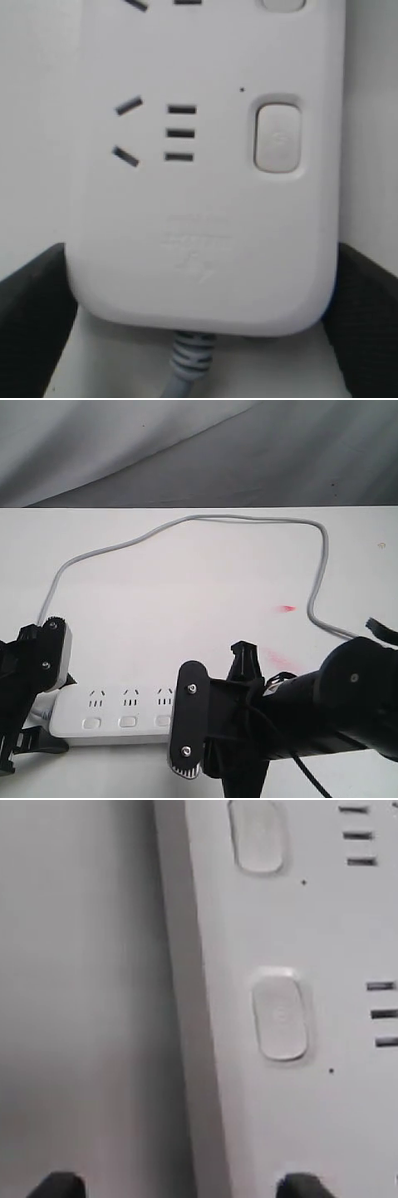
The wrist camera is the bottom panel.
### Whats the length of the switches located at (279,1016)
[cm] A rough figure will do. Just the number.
2

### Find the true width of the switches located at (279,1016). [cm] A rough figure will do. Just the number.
1

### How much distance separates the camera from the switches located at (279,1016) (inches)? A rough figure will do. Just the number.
6

